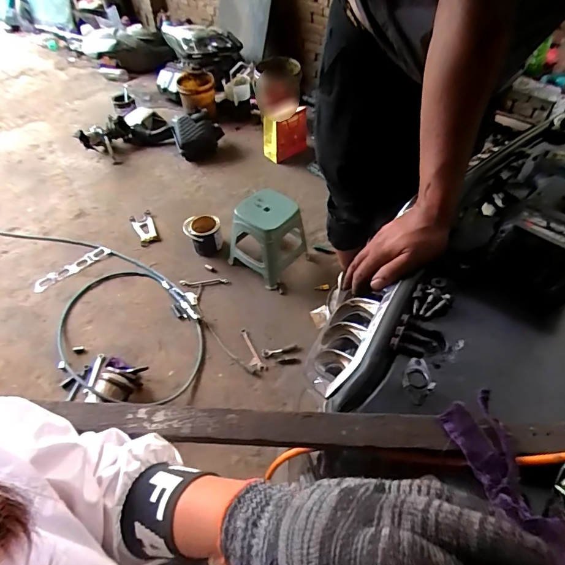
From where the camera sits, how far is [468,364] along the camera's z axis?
0.447 m

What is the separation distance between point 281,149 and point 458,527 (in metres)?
2.498

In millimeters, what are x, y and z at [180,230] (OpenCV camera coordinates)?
(-518, -263, 2059)

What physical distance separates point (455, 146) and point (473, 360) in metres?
0.257

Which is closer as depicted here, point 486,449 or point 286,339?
point 486,449

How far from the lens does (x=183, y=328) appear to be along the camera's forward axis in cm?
176.1

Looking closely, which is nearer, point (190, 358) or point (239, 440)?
point (239, 440)

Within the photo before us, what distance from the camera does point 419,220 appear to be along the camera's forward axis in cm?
52.9

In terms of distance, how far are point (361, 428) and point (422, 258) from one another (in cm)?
23.3

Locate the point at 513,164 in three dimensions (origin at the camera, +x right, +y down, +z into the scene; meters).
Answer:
(0.393, -0.201, 0.691)

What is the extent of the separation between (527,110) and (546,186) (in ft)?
6.628

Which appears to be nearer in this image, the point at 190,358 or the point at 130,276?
the point at 190,358

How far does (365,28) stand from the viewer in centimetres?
67.1

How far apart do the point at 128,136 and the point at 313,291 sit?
1671 millimetres

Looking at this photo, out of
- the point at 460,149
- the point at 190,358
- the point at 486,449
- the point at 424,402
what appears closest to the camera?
the point at 486,449

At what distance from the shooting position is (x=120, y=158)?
8.361ft

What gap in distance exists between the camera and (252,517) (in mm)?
255

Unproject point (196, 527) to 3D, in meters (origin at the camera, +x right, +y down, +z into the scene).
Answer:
(-0.062, 0.177, 0.293)

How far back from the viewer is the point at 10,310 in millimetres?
1817

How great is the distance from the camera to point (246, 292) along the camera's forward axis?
1.867 m

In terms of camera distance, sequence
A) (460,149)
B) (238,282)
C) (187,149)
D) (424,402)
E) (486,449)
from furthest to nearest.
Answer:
(187,149) → (238,282) → (460,149) → (424,402) → (486,449)

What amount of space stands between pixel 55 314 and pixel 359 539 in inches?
73.40

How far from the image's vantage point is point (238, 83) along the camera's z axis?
2589 millimetres
